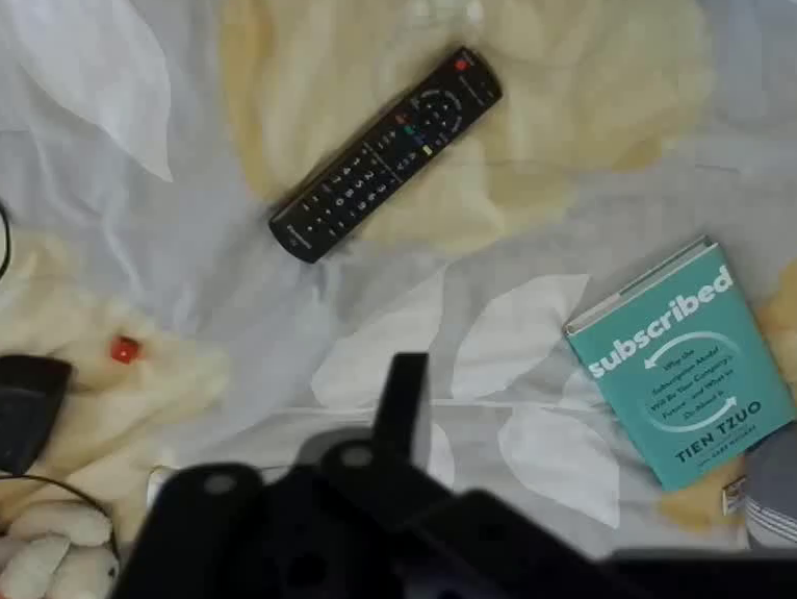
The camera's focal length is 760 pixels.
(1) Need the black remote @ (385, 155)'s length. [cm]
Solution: 21.5
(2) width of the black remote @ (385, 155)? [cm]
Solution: 5.3
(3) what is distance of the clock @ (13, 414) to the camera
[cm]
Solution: 59.9
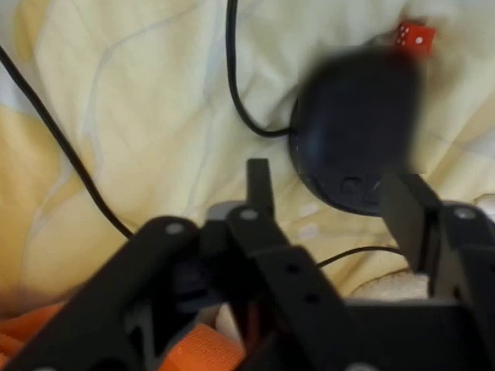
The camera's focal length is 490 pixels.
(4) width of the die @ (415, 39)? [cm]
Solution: 2.2
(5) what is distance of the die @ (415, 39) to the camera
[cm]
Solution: 27.6
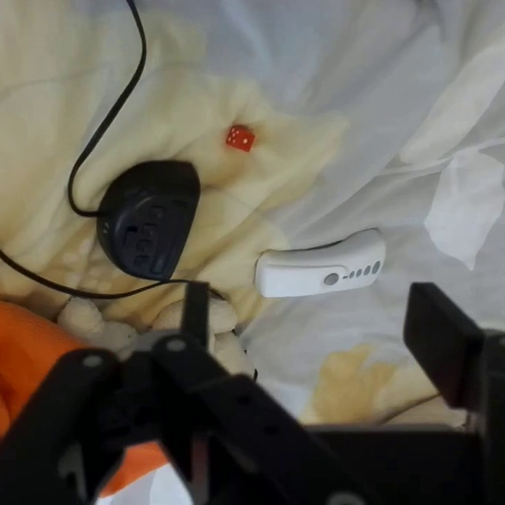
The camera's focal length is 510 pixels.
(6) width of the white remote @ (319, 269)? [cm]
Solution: 4.6
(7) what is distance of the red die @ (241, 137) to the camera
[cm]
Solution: 40.0
